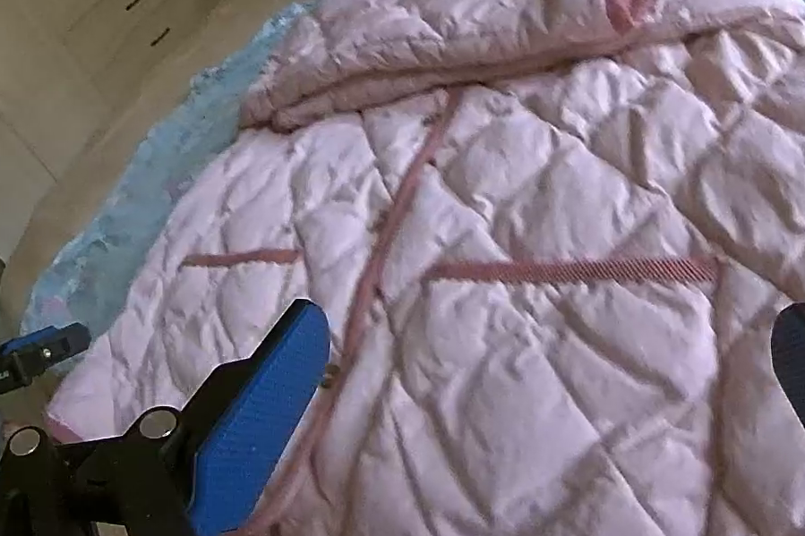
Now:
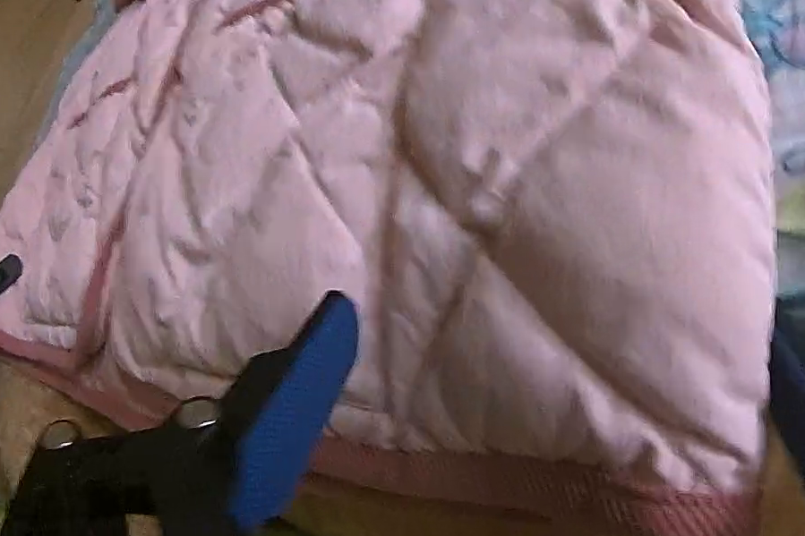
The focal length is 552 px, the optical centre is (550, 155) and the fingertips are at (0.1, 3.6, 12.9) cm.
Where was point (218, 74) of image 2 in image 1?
[471, 341]
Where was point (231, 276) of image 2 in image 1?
out of view
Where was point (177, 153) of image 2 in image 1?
[419, 408]
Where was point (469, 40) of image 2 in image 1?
[790, 419]
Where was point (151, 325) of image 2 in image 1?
out of view
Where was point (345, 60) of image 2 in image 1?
[649, 392]
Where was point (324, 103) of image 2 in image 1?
[633, 430]
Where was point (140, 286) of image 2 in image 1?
[383, 532]
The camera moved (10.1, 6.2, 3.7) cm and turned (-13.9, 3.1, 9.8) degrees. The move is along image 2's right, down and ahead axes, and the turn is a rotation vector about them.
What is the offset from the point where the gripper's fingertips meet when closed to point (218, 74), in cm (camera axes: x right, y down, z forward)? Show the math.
In image 1: (471, 341)
Lens distortion: too large to triangulate
Estimated depth ≈ 19.7 cm
Right of the camera ≈ -13.7 cm
Down from the camera ≈ -3.3 cm
Offset = (right, down, depth) − fingertips = (-13.7, -3.3, 19.7) − (0.1, 3.6, 12.9) = (-13.8, -6.9, 6.8) cm
Between the fingers? no
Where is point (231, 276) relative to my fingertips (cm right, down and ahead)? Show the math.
In image 1: out of view, so can't triangulate
Estimated depth ≈ 13.9 cm
Right of the camera ≈ -9.3 cm
Down from the camera ≈ 3.5 cm
Offset = (right, down, depth) − fingertips = (-9.3, 3.5, 13.9) − (0.1, 3.6, 12.9) = (-9.4, -0.1, 1.0) cm
Between the fingers? no
